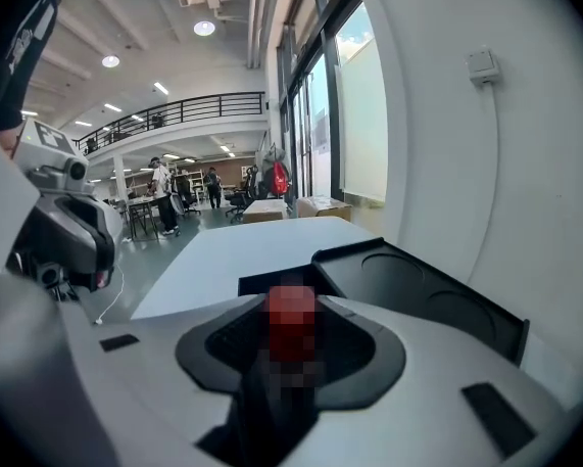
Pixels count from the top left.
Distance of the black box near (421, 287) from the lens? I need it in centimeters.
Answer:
Around 14.5 centimetres
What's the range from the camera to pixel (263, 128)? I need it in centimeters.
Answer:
Around 400.7 centimetres
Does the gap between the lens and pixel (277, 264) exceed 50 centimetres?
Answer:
No
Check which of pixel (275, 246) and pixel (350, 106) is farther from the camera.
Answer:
Pixel (350, 106)
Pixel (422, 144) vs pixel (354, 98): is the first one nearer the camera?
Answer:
Yes
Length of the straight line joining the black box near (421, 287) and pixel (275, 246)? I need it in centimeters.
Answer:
Around 36.4 centimetres
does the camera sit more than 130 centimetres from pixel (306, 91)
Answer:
Yes
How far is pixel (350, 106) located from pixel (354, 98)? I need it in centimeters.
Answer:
Around 9.0 centimetres
